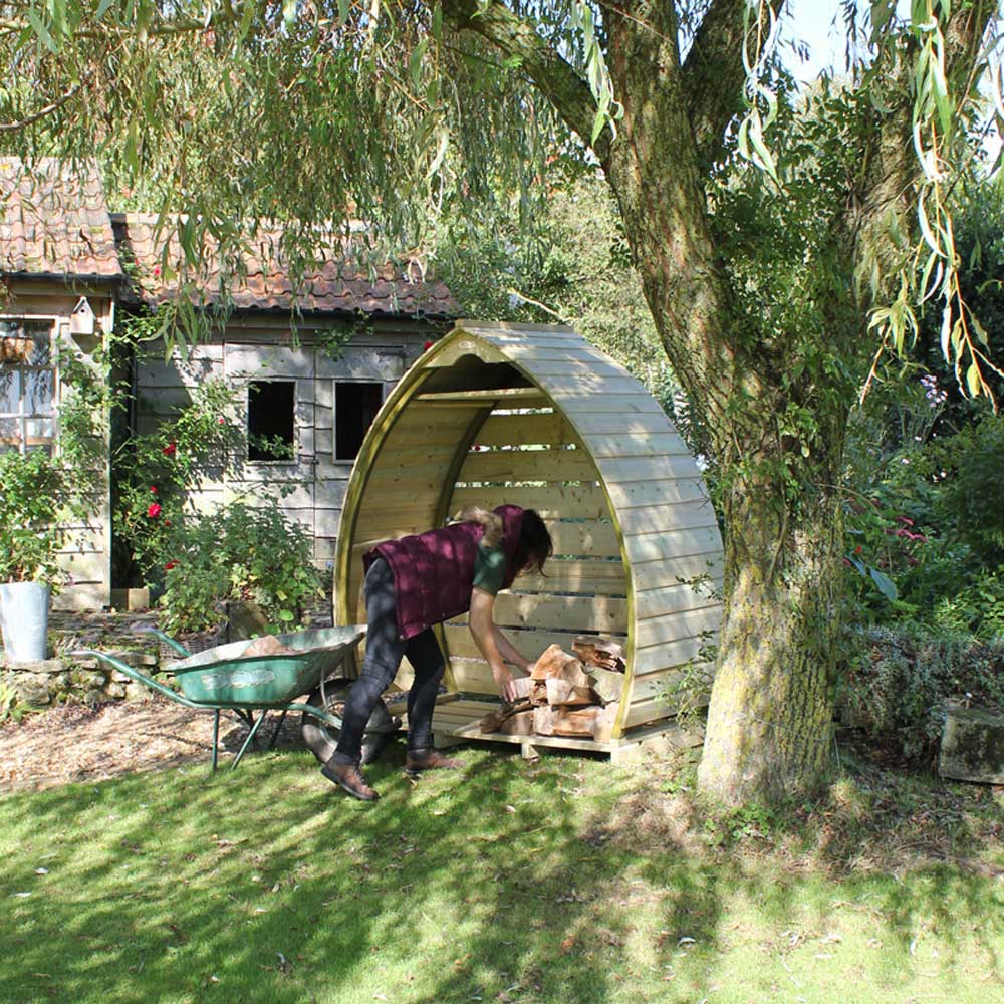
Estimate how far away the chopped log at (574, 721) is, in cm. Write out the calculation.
Opposite edges: (533, 717), (604, 724)
True size ≈ 37.8 cm
Apparent size = √((604 − 533)² + (724 − 717)²) = 71 px
Focal length ≈ 1160 px
Depth = focal length × true size / apparent size = 1160 × 37.8 / 71 = 617.6 cm
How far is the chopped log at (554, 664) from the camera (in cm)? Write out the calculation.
Opposite edges: (530, 668), (579, 668)
True size ≈ 26.1 cm
Apparent size = 579 − 530 = 49 px
Depth = focal length × true size / apparent size = 1160 × 26.1 / 49 = 617.9 cm
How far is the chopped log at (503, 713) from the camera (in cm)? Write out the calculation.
Opposite edges: (480, 731), (529, 698)
True size ≈ 32.2 cm
Apparent size = √((529 − 480)² + (731 − 698)²) = 59 px
Depth = focal length × true size / apparent size = 1160 × 32.2 / 59 = 633.1 cm
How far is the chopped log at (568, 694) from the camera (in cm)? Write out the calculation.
Opposite edges: (545, 695), (598, 696)
True size ≈ 27.5 cm
Apparent size = √((598 − 545)² + (696 − 695)²) = 53 px
Depth = focal length × true size / apparent size = 1160 × 27.5 / 53 = 601.9 cm
